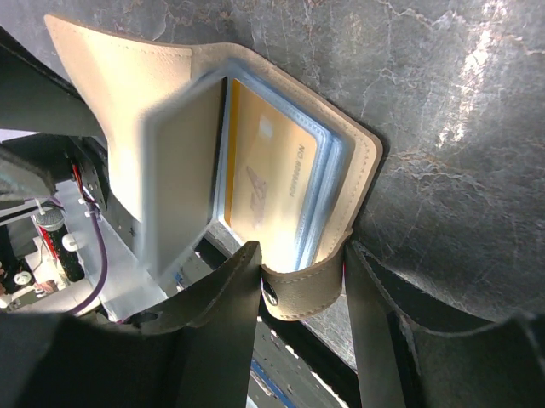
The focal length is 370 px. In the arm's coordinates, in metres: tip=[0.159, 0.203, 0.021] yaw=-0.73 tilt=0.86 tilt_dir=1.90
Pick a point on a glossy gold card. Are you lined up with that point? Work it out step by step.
Glossy gold card: pixel (272, 146)
Where the gripper would land if lowered straight down: (315, 240)
Offset right in the picture: about -0.026 m
Offset up in the picture: about 0.035 m
Picture right, in the arm's axes = (cos(yaw), sin(yaw)) = (cos(-0.73), sin(-0.73)) = (0.745, -0.667)
Picture up, in the arm's axes = (-sin(yaw), cos(yaw)) = (0.667, 0.745)
Move = offset right * picture right + offset up * picture up = -0.026 * (0.745, -0.667) + 0.035 * (0.667, 0.745) = (0.004, 0.043) m
New position = tip + move = (0.159, 0.203) + (0.004, 0.043) = (0.163, 0.246) m
Distance to move = sqrt(0.004^2 + 0.043^2) = 0.043 m
Lined up (within 0.02 m)? 0.043 >= 0.02, so no
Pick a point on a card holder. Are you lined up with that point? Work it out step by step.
Card holder: pixel (131, 74)
Where the gripper would land if lowered straight down: (315, 240)
Offset right in the picture: about -0.070 m
Offset up in the picture: about 0.063 m
Picture right, in the arm's axes = (cos(yaw), sin(yaw)) = (cos(-0.73), sin(-0.73)) = (0.745, -0.667)
Picture up, in the arm's axes = (-sin(yaw), cos(yaw)) = (0.667, 0.745)
Move = offset right * picture right + offset up * picture up = -0.070 * (0.745, -0.667) + 0.063 * (0.667, 0.745) = (-0.010, 0.094) m
New position = tip + move = (0.159, 0.203) + (-0.010, 0.094) = (0.149, 0.297) m
Distance to move = sqrt((-0.010)^2 + 0.094^2) = 0.095 m
Lined up (within 0.02 m)? 0.095 >= 0.02, so no
